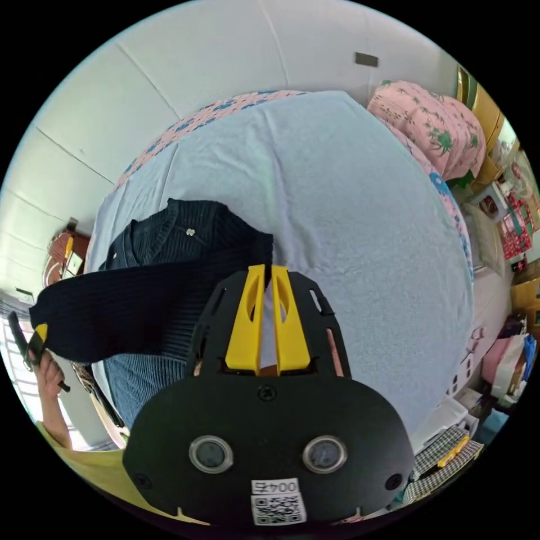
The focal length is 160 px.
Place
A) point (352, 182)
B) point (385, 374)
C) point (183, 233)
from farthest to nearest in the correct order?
point (183, 233) > point (352, 182) > point (385, 374)

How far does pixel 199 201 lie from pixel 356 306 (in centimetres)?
33.3

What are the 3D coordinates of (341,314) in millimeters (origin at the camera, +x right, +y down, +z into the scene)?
(95, 55, 192)

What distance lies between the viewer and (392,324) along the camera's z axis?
17.2cm

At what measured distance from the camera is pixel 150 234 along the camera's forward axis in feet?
1.011

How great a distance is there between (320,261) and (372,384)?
0.197 metres

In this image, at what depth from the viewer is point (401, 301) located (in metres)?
0.174

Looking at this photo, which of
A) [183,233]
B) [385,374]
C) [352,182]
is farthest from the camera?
[183,233]

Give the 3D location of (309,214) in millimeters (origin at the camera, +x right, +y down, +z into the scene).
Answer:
(59, -91, 228)

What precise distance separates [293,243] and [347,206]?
0.353ft

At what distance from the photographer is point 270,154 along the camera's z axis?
0.889ft

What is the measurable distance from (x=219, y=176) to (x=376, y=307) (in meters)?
0.379

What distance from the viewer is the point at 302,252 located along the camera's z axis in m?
0.219

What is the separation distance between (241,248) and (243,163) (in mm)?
207

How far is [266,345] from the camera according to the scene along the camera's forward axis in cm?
20.7

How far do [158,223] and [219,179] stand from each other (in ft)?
0.583

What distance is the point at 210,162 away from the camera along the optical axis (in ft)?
1.030

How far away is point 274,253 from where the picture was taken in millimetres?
227

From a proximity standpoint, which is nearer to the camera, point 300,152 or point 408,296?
point 408,296

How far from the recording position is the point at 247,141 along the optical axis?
299mm

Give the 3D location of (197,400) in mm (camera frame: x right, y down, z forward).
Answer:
(-26, 45, 40)

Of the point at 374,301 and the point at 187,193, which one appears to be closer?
the point at 374,301
